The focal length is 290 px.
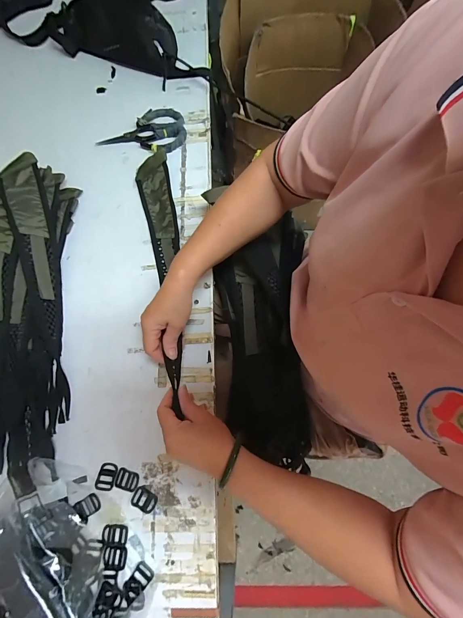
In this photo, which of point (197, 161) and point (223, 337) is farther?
point (223, 337)

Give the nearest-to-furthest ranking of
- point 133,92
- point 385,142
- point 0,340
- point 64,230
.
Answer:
point 385,142 → point 0,340 → point 64,230 → point 133,92

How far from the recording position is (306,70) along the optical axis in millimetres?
1235

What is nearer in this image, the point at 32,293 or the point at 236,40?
the point at 32,293

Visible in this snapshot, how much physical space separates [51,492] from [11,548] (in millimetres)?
69

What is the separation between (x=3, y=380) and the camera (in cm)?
46.3

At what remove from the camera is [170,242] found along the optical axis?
52.9 centimetres

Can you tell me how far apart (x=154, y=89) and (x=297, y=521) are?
0.843m

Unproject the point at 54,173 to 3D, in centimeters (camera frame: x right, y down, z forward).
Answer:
(-33.9, -25.9, 56.0)

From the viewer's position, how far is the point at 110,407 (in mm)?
470

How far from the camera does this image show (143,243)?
0.543m

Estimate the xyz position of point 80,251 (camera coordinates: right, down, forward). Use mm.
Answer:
(-281, -107, 543)

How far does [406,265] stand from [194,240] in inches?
10.63

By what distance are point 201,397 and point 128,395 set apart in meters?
0.120

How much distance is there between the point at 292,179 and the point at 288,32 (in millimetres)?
1124

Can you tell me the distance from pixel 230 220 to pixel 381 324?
0.242m

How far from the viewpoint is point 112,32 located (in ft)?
2.067

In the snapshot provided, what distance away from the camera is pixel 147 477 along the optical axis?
44.0cm

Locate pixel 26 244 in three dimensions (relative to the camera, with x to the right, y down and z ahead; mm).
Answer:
(-356, -113, 508)

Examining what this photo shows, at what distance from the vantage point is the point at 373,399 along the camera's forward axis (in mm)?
266

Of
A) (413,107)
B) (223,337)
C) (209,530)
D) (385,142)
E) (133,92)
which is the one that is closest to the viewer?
(413,107)

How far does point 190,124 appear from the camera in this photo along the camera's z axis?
2.019 ft
